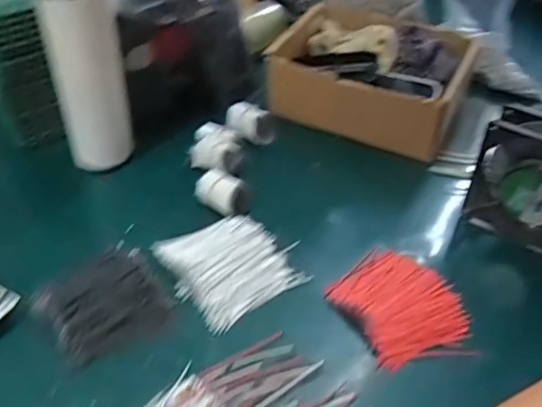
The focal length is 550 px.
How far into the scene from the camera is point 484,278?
583 mm

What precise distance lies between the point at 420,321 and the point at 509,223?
149 mm

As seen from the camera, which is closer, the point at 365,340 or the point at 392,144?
the point at 365,340

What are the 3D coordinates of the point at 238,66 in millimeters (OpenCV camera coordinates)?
(-40, -165, 658)

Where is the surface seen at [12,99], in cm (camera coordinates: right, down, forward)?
(-27.2, -10.9, 57.6)

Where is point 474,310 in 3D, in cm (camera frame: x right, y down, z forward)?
(22.6, 11.8, 61.0)

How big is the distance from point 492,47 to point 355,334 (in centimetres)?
44.4

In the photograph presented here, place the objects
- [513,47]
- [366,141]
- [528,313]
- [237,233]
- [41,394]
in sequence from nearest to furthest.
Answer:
[41,394]
[237,233]
[528,313]
[366,141]
[513,47]

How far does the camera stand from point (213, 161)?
59.5cm

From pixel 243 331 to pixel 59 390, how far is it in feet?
0.484

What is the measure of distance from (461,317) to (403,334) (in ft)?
0.184

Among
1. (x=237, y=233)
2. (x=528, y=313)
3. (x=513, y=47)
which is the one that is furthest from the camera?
(x=513, y=47)

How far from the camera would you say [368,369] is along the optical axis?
430mm

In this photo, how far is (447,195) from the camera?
0.601 metres

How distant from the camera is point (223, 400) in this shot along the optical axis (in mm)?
408

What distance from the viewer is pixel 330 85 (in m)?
0.590

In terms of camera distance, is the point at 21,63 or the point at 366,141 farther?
the point at 366,141

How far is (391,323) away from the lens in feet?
1.503

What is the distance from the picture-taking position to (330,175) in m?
0.639

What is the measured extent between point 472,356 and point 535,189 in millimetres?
165

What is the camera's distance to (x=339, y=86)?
1.929ft

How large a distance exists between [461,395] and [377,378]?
63 millimetres

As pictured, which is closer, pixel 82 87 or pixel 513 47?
pixel 82 87
